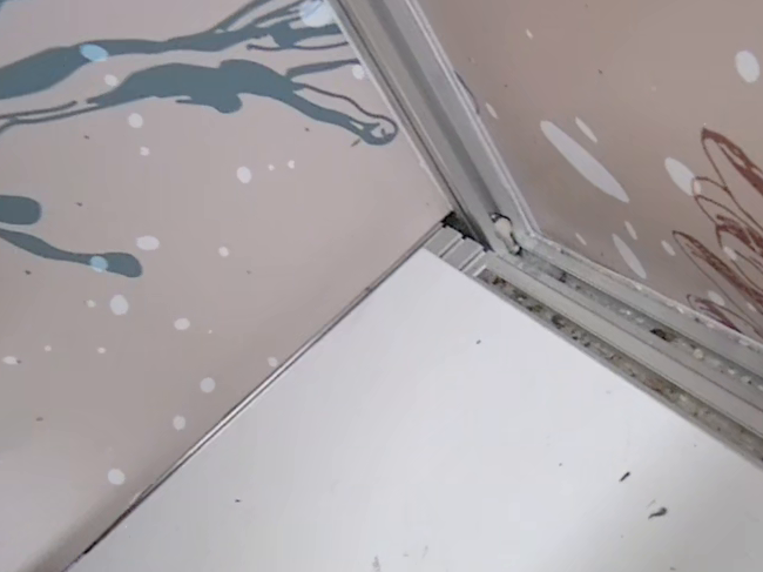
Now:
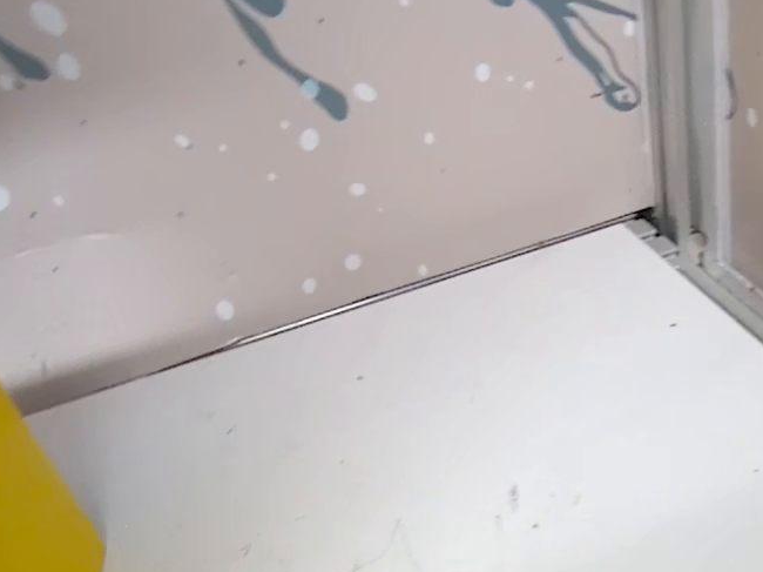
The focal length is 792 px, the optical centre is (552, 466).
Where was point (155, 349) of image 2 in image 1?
[72, 535]
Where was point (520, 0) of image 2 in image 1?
[247, 98]
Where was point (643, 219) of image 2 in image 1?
[447, 226]
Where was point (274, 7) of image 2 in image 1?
[32, 214]
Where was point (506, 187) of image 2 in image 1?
[312, 258]
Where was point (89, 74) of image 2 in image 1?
out of view
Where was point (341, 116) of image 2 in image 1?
[137, 273]
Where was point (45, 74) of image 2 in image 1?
out of view
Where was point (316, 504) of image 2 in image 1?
out of view
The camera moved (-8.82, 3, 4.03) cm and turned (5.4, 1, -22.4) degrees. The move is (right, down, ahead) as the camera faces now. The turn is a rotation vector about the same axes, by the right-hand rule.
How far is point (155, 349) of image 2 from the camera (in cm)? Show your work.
Match in image 1: (72, 535)
Lens distortion: small
Corrected for the turn = (72, 535) rotated by (-5.4, -1, 22.4) degrees = (48, 416)
Shift in x = 48 - 155 = -107 px
Pixels from centre = 48 - 552 = -504 px
Depth = (focal length * move right - pixels from centre * move ahead) / shift = (792 * (-8.82) - (-504) * 4.03) / (-107) = (-6985.44 - (-2031.12)) / (-107) = -4954.32 / (-107) = 46.3 cm
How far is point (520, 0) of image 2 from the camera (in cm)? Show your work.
Match in image 1: (247, 98)
Lens distortion: small, but non-square pixels can throw off triangulation
Estimated depth ≈ 44.2 cm
